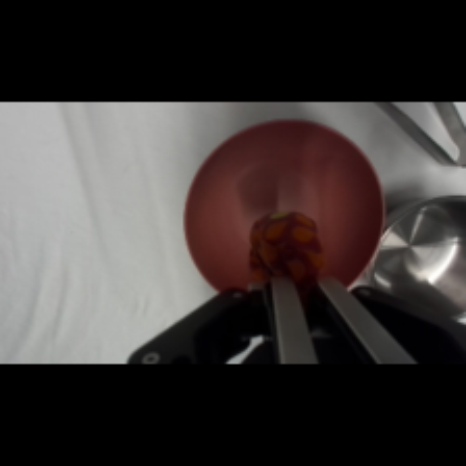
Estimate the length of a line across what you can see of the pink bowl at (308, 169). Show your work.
Physical size ≈ 17.4 cm
Edges: (185, 208), (382, 201)
Size in the image = √((382 - 185)² + (208 - 201)²) = 197 px
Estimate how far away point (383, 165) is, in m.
0.257
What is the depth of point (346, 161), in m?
0.225
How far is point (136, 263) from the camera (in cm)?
29.8
